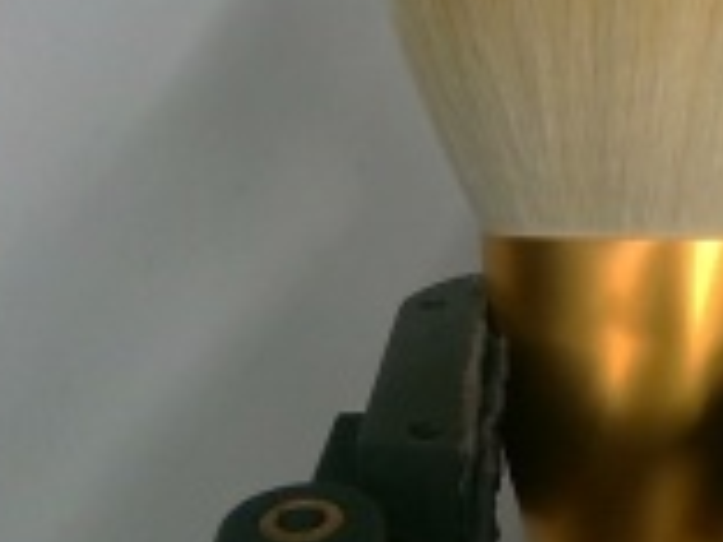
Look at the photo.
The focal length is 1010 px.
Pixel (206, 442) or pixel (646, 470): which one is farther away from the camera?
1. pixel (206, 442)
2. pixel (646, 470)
1

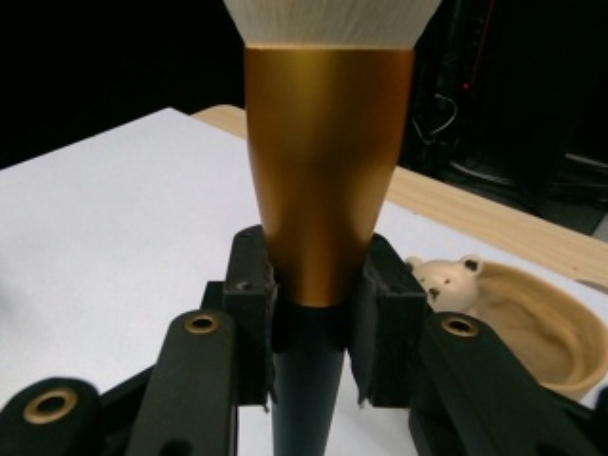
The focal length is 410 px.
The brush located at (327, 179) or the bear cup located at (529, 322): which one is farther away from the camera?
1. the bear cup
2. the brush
1

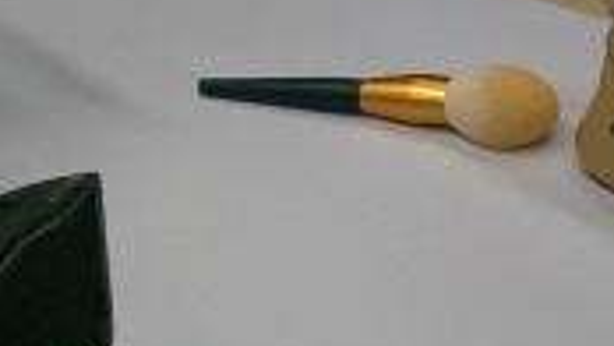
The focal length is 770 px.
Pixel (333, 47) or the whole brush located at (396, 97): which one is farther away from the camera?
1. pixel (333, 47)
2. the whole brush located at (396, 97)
1

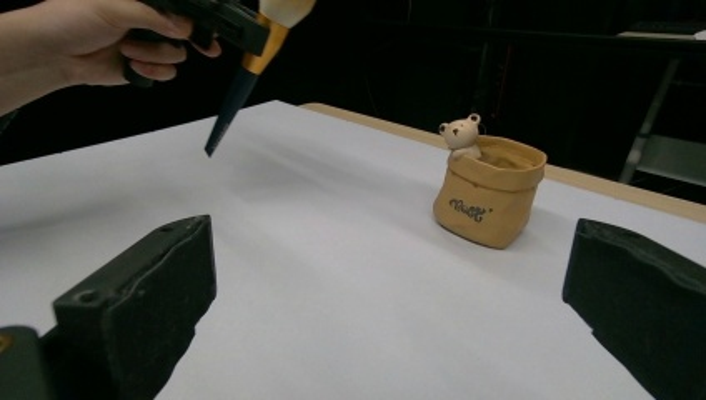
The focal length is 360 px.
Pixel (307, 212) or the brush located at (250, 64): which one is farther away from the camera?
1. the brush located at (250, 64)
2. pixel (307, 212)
2

